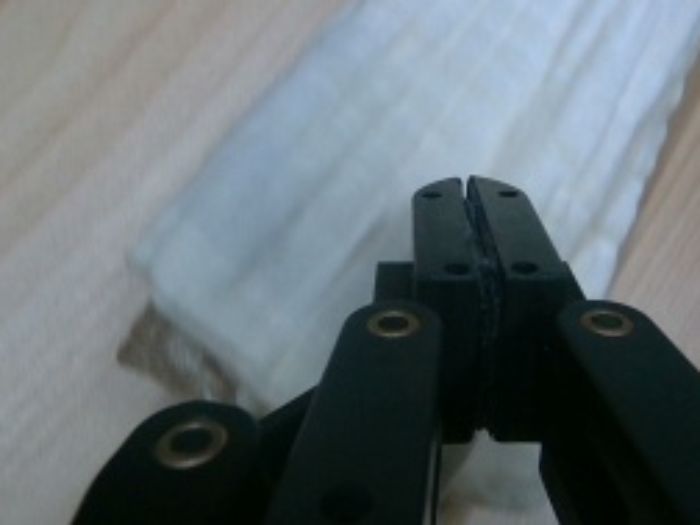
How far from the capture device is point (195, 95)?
0.437ft

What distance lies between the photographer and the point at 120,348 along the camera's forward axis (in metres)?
0.12

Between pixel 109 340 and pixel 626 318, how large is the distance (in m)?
0.09

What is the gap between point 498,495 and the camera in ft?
0.35

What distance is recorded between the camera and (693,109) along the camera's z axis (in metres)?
0.14

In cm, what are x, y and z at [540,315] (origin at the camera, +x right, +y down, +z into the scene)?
(2.6, 0.7, 8.1)

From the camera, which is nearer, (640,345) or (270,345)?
(640,345)

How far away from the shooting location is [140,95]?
0.13m

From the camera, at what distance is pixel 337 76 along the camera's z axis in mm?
134

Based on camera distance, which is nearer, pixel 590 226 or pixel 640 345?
pixel 640 345

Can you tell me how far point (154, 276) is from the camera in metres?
0.12

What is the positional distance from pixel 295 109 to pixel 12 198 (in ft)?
0.19

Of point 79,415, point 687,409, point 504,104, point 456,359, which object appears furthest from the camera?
point 504,104

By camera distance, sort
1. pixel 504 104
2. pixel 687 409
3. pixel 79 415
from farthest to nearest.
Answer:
pixel 504 104 > pixel 79 415 > pixel 687 409

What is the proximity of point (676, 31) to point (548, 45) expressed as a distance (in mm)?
37

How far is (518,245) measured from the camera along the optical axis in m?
0.09

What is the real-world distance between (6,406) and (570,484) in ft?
0.31

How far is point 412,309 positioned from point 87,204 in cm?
7.7

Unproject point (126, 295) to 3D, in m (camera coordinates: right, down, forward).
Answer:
(-0.041, 0.006, 0.119)

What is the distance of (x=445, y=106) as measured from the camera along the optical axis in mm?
134

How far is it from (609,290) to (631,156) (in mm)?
34

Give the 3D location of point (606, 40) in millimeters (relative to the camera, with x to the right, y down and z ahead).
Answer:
(64, -55, 141)

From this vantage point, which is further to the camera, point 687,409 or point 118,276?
point 118,276
